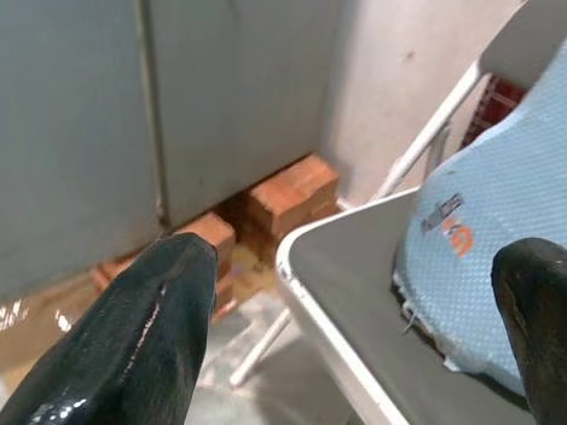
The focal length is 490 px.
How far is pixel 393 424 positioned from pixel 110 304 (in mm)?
461

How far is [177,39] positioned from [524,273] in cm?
66.6

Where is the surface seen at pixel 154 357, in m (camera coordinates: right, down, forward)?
(-0.018, 0.020, 0.067)

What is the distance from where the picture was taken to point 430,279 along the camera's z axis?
0.529 metres

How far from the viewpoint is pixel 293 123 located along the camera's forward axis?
3.238 feet

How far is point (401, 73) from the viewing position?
0.903m

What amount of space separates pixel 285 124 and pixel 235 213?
0.233m

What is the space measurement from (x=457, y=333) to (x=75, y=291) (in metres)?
0.813

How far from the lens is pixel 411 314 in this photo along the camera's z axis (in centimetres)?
54.6

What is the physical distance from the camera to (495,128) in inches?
21.98

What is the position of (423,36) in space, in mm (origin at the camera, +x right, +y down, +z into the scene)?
(244, -307, 846)

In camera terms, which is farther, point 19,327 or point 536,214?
point 19,327

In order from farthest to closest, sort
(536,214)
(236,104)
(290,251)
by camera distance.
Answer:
1. (236,104)
2. (290,251)
3. (536,214)

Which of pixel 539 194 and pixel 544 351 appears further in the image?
pixel 539 194

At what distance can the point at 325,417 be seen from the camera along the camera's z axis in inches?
35.13

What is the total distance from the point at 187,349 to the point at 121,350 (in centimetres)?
2.0

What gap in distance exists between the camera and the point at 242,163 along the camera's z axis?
0.939 meters

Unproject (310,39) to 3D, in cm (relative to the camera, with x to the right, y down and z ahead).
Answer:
(4.7, -31.1, 88.6)

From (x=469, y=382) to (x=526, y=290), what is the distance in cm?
47.4

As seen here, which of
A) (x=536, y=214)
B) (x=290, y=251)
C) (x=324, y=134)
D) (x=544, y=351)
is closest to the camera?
(x=544, y=351)

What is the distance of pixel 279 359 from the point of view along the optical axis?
96.7cm

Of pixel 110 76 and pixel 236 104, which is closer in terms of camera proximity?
pixel 110 76

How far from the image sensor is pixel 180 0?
645 mm
